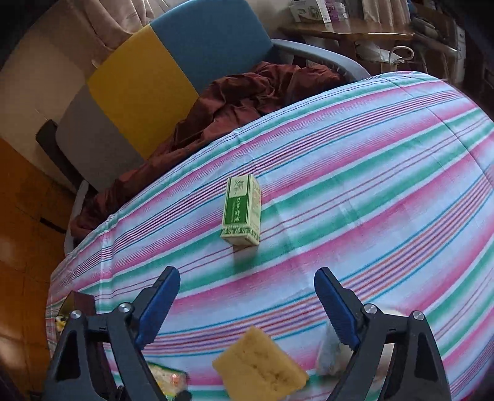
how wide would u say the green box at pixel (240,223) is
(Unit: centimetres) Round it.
4 centimetres

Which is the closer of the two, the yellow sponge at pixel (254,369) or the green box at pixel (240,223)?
the yellow sponge

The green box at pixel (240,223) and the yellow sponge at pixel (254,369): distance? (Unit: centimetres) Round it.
13 centimetres

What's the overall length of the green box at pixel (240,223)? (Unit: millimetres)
74 millimetres

